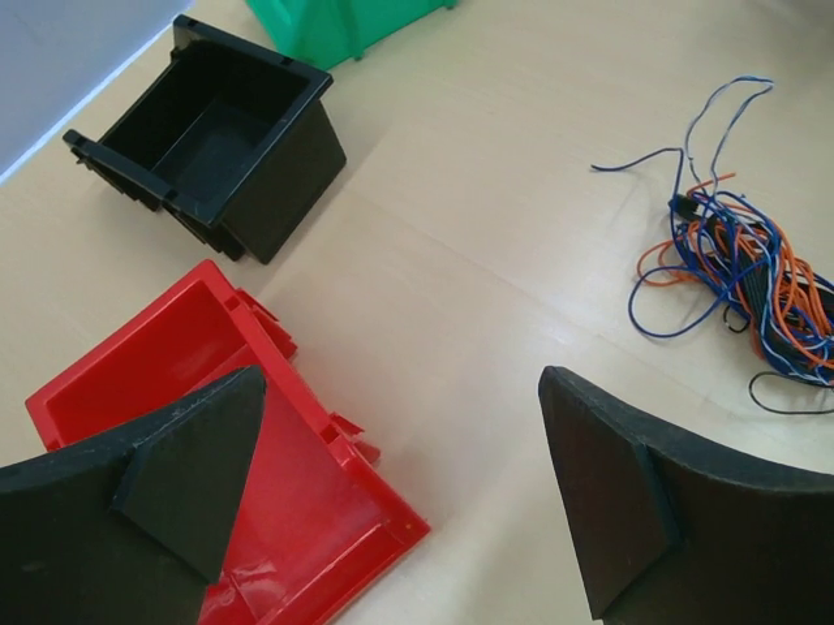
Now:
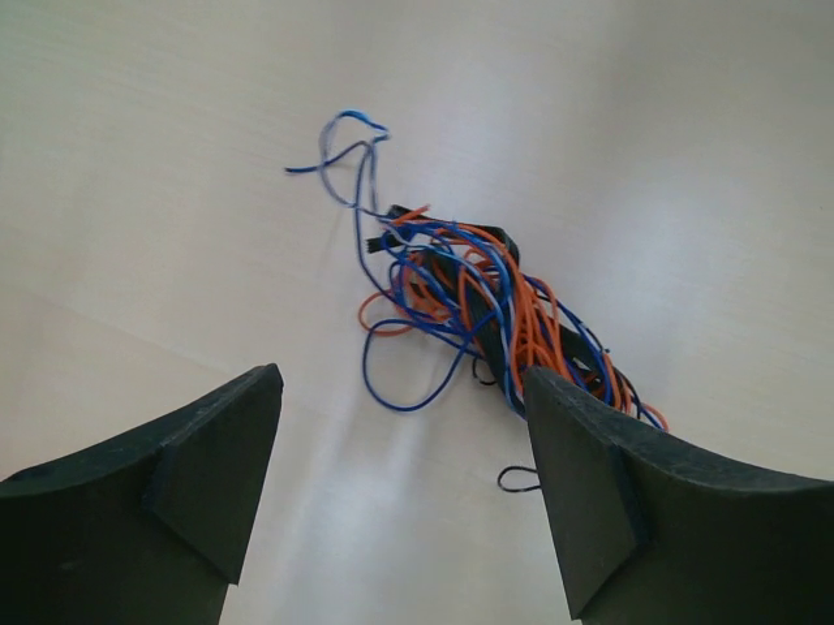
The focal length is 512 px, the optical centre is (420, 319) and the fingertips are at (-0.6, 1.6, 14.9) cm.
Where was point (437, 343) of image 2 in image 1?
[693, 296]
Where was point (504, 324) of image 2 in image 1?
[774, 268]
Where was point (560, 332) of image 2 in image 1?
[819, 292]
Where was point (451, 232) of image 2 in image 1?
[734, 208]
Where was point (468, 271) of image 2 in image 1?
[744, 230]
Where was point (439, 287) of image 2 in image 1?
[714, 245]
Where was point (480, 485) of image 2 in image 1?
[716, 408]
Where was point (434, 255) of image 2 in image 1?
[717, 220]
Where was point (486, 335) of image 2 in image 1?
[750, 280]
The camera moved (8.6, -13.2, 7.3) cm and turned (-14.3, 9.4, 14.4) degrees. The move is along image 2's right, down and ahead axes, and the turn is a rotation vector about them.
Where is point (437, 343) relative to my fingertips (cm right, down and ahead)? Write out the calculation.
In image 1: (693, 296)
Lens distortion: small
With the camera's turn undone = (693, 296) rotated by (14.3, -9.4, -14.4) degrees = (576, 114)
Parallax in y = 114 − 343 = -229 px
Pixels from centre = 114 − 319 = -205 px
Depth = (focal length × move down − pixels from centre × move ahead) / parallax = (512 × (-13.2) − (-205) × 7.3) / (-229) = (-6758.4 − (-1496.5)) / (-229) = -5261.9 / (-229) = 23.0 cm
Right of the camera = (x − centre x) × depth / focal length = (437 − 420) × 23.0 / 512 = 0.8 cm
Down from the camera = (y − centre y) × depth / focal length = (343 − 319) × 23.0 / 512 = 1.1 cm
Offset = (right, down, depth) − fingertips = (0.8, 1.1, 23.0) − (-0.6, 1.6, 14.9) = (1.4, -0.5, 8.1) cm
Between the fingers? no
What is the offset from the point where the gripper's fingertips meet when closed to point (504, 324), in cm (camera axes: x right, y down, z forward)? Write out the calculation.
In image 1: (774, 268)
Lens distortion: small
With the camera's turn undone = (774, 268) rotated by (14.3, -9.4, -14.4) degrees = (645, 68)
Parallax in y = 68 − 324 = -256 px
Pixels from centre = 68 − 319 = -251 px
Depth = (focal length × move down − pixels from centre × move ahead) / parallax = (512 × (-13.2) − (-251) × 7.3) / (-256) = (-6758.4 − (-1832.3)) / (-256) = -4926.1 / (-256) = 19.2 cm
Right of the camera = (x − centre x) × depth / focal length = (504 − 420) × 19.2 / 512 = 3.1 cm
Down from the camera = (y − centre y) × depth / focal length = (324 − 319) × 19.2 / 512 = 0.2 cm
Offset = (right, down, depth) − fingertips = (3.1, 0.2, 19.2) − (-0.6, 1.6, 14.9) = (3.7, -1.4, 4.3) cm
Between the fingers? no
